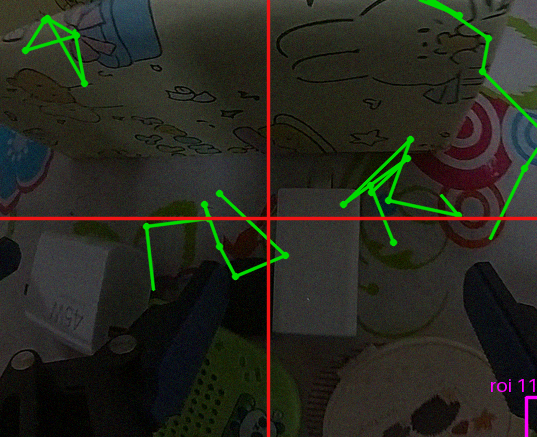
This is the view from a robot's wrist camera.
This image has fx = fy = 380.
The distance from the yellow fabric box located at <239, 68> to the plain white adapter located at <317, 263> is 6cm.
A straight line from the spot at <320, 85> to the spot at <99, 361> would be 9cm long.
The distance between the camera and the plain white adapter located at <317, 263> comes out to 11cm.
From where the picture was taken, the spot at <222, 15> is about 7cm away.
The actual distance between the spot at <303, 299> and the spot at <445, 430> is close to 8cm.
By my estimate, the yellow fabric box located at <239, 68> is 9cm from the camera.
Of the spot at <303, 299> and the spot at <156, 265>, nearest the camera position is the spot at <303, 299>.
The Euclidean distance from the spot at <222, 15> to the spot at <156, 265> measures 12cm.
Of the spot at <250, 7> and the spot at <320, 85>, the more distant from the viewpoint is the spot at <320, 85>.
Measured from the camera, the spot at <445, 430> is 12cm away.
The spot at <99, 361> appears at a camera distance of 8cm.
